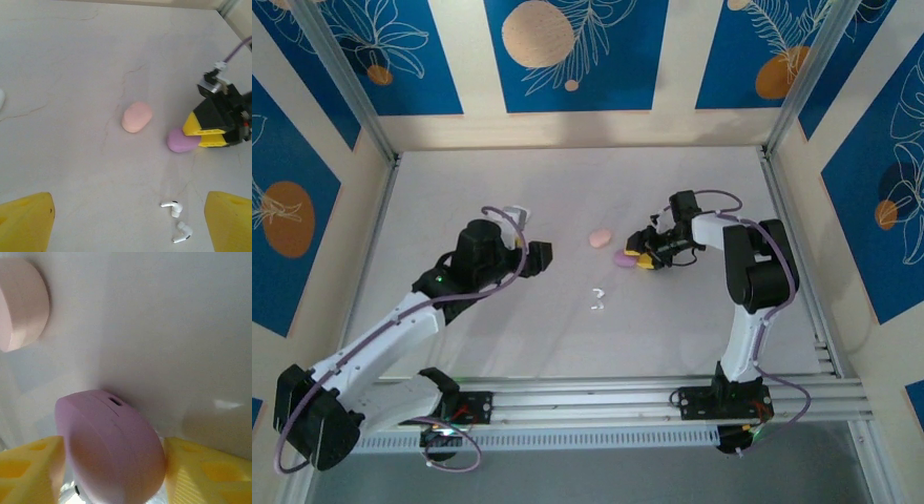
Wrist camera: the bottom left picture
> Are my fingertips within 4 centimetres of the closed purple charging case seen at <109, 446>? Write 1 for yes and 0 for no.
1
